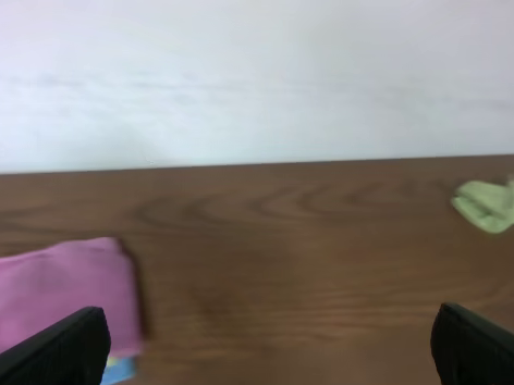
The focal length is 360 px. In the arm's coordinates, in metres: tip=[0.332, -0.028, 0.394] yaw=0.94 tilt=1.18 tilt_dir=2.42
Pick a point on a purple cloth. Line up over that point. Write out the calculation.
Purple cloth: at (27, 288)
Going straight down, the gripper lands: below the picture
Gap right in the picture ~ -0.193 m
Gap up in the picture ~ 0.132 m
Picture right, in the arm's axes = (cos(yaw), sin(yaw)) = (cos(0.94), sin(0.94)) = (0.590, 0.808)
Picture up, in the arm's axes = (-sin(yaw), cos(yaw)) = (-0.808, 0.590)
Move = gap right * picture right + gap up * picture up = -0.193 * (0.590, 0.808) + 0.132 * (-0.808, 0.590) = (-0.221, -0.078) m
Goal = tip + move = (0.332, -0.028) + (-0.221, -0.078) = (0.111, -0.106) m
Distance to move = sqrt((-0.221)**2 + (-0.078)**2) = 0.234 m
Lined up to begin with (within 0.02 m)? 0.234 >= 0.02, so no
